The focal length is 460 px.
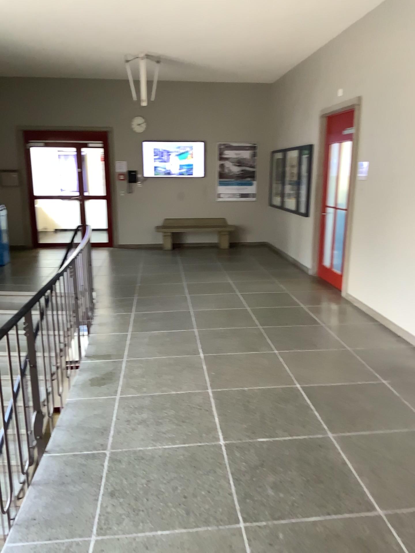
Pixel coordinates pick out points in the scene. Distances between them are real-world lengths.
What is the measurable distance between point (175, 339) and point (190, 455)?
1885mm

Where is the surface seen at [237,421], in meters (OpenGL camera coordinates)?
(0.21, -1.00, -3.03)

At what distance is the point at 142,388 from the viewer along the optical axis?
3.48 m

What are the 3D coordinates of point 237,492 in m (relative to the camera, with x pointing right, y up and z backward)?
(0.16, -1.15, -2.37)

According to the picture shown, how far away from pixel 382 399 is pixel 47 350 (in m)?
2.36

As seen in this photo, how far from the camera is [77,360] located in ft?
13.0

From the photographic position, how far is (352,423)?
9.82 ft

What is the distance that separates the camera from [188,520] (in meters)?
2.19

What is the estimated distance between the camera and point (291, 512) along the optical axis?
2234 mm

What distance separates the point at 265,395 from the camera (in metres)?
3.37

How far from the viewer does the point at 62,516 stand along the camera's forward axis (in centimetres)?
220

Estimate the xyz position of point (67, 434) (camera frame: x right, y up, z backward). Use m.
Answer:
(-0.88, -1.03, -2.89)

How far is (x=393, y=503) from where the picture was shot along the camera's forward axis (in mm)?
2291

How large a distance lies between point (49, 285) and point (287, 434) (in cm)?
188

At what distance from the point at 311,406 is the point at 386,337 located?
1.71m

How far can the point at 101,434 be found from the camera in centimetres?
289

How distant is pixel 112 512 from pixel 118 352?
204 cm
